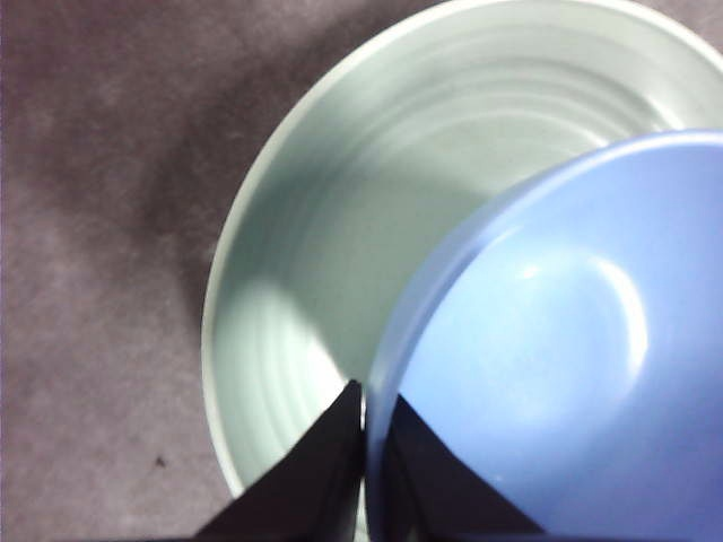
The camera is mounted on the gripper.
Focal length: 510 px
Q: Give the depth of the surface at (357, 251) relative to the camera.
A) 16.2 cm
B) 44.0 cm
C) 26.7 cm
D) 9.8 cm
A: A)
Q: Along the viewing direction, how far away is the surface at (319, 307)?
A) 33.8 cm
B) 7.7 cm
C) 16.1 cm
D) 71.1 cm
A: C)
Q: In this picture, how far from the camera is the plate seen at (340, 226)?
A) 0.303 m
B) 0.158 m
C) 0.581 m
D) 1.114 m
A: B)
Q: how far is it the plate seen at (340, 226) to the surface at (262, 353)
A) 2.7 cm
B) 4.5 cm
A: B)
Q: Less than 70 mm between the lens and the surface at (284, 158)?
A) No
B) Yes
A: A)
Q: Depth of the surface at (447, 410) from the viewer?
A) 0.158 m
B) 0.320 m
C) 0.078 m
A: A)
